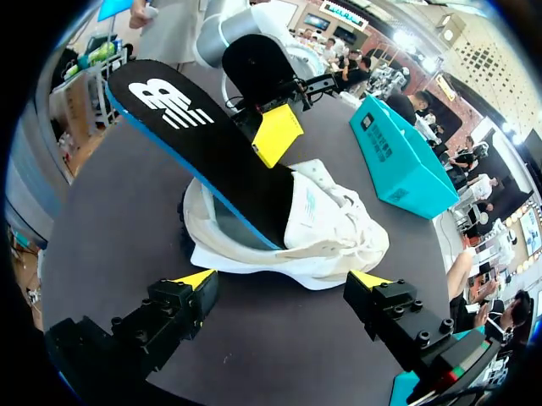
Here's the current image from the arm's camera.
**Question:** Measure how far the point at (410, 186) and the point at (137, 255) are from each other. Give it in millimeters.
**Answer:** That's roughly 517 millimeters.

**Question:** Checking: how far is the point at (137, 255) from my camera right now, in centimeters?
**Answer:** The depth is 16.2 centimeters.

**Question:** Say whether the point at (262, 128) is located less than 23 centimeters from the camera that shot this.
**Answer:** yep

